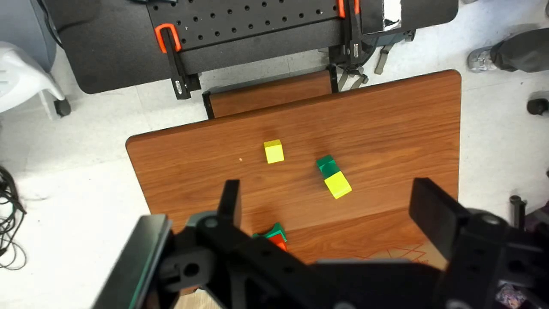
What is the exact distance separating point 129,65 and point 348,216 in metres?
0.481

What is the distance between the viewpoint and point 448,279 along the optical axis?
77 millimetres

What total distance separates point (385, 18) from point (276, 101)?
2.085ft

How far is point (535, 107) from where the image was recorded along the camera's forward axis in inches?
55.70

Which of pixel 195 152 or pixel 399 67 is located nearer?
pixel 195 152

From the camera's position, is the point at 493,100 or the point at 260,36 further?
the point at 493,100

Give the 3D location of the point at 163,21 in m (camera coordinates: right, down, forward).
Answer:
(-0.161, -0.193, 0.454)

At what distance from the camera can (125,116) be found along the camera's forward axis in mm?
1311

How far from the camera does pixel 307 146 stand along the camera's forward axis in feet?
1.877

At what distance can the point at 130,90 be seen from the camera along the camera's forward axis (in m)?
1.279

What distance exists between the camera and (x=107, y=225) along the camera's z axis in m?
1.470

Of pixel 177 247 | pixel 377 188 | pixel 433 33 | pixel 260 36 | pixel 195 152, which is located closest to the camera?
pixel 177 247

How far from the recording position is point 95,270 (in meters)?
1.551

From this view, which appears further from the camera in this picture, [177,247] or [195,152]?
[195,152]

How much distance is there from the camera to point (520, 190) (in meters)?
1.601

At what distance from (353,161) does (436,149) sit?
0.158 m

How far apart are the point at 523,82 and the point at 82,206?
205.0cm

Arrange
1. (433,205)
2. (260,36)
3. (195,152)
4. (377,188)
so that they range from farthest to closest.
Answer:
(377,188) > (195,152) > (260,36) > (433,205)

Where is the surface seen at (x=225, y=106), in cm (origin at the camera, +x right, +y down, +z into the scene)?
(-18.2, -18.0, 115.7)

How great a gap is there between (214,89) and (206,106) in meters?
0.104

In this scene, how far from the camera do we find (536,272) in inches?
4.40

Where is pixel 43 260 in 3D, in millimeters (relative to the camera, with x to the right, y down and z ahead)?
(-1106, 505, 1510)

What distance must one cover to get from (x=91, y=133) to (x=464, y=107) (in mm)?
1637
